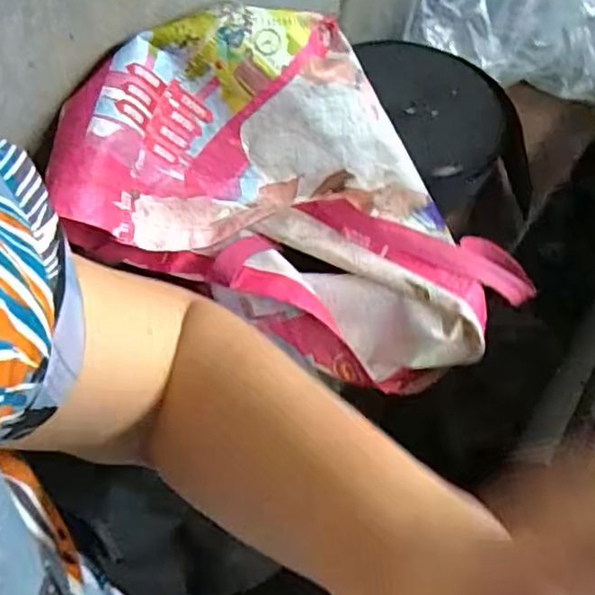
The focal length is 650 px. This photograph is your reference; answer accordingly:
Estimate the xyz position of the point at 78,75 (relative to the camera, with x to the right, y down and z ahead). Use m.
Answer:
(-0.180, -0.183, 0.511)

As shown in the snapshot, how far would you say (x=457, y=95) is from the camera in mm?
723

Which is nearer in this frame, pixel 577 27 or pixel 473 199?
pixel 473 199

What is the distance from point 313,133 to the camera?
57.4cm

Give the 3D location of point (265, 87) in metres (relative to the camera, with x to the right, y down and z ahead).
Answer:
(-0.027, -0.183, 0.541)

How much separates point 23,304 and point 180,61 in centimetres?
34.6

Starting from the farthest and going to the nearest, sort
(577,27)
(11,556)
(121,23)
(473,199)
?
(577,27), (473,199), (121,23), (11,556)

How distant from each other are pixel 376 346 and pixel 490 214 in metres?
0.23

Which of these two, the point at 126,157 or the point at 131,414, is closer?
the point at 131,414

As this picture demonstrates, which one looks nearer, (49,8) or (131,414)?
(131,414)

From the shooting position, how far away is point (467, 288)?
54.6cm

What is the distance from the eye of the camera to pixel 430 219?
0.65 m

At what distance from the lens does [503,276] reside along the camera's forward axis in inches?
21.82

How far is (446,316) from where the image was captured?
54.6cm

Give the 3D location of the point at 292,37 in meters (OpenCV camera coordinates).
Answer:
(-0.004, -0.220, 0.521)

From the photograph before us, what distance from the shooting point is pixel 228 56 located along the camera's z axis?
522 mm

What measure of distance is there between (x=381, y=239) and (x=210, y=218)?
6.03 inches

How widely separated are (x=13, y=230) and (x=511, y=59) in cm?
73.5

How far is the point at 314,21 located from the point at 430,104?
0.23 metres

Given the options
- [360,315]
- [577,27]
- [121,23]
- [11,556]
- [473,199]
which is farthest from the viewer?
[577,27]

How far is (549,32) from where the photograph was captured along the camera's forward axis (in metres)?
0.78

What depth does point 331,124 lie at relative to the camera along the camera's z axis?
0.57 meters

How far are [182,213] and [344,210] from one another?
143mm
